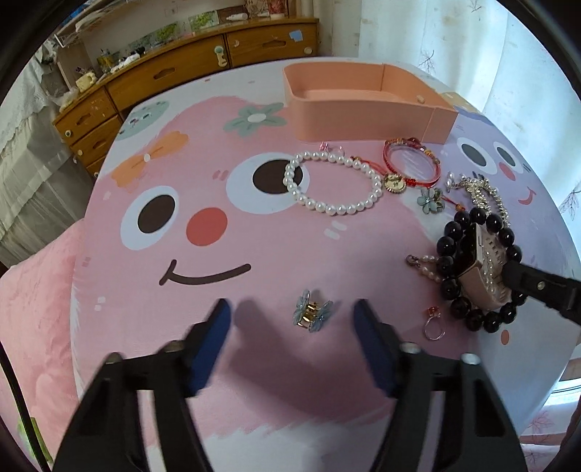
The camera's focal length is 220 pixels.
For my depth test, please say which of the cartoon tablecloth at (225, 261) and the empty peach box at (363, 116) is the farther object.
empty peach box
Is it the wooden dresser at (182, 73) or the small blue flower hair clip at (312, 315) that's closer to the camera?
small blue flower hair clip
Guess how far the point at (420, 268) is from the lens. Answer in centimetres. Digits only.
13.4
How far from the camera would you say the blue flower charm at (430, 199) is, in centimetres? Digits only.
14.9
which one closer to camera, the point at (337, 218) or the point at (358, 390)?
point at (358, 390)
Which sits in front relative to the camera, the point at (439, 133) or the point at (142, 87)?
point at (439, 133)
I want to know how far the point at (340, 290) is from the camera. Answer in centimetres. Digits only.
13.3
